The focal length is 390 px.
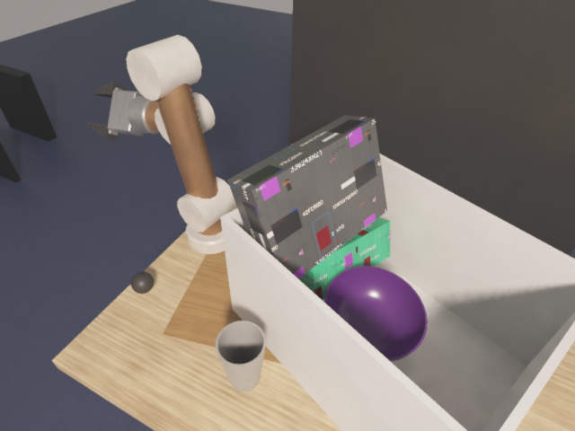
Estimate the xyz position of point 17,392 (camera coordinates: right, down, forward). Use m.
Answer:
(-0.982, 0.645, 1.422)

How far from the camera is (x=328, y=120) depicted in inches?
43.75

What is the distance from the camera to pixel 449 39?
84.9 cm

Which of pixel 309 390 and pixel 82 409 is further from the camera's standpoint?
pixel 82 409

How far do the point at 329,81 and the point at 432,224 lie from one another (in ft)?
1.84

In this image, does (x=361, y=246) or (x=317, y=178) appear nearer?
(x=317, y=178)

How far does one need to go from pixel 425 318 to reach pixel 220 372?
12.64 inches

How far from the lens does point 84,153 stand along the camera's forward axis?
2588mm

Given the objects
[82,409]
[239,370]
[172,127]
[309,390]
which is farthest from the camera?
[82,409]

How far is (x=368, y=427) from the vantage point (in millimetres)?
474

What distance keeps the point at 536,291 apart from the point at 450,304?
0.16 meters

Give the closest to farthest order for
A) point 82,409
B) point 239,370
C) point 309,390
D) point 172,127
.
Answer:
point 239,370 < point 309,390 < point 172,127 < point 82,409

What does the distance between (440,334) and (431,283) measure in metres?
0.09

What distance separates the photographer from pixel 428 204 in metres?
0.63

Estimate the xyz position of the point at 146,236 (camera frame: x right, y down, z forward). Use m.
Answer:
(-0.728, 0.109, 2.024)

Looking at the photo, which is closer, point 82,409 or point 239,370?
point 239,370

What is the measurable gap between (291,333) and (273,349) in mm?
104

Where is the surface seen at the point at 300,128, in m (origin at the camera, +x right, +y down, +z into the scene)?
(0.039, -0.260, 1.173)

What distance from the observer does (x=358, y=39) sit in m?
0.94

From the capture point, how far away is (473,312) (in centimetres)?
65.6

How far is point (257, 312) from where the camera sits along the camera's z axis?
0.60m

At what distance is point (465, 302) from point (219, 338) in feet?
1.35

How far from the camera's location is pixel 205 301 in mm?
703
